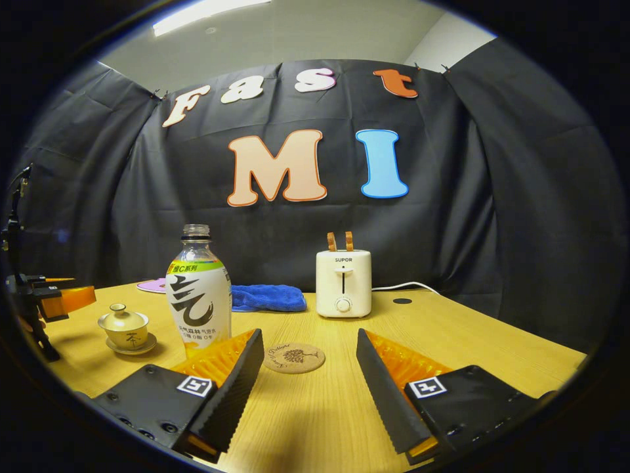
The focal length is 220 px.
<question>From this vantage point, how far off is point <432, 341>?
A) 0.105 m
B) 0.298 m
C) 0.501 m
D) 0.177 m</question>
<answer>B</answer>
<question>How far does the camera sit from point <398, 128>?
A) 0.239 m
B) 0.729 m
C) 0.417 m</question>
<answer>B</answer>
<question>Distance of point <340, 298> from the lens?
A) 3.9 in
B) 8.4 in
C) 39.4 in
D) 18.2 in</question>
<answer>D</answer>
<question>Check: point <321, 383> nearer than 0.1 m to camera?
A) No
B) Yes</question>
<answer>A</answer>
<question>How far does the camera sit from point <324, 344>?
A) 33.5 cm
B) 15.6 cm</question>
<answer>A</answer>
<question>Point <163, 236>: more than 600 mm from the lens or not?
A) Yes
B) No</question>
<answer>A</answer>
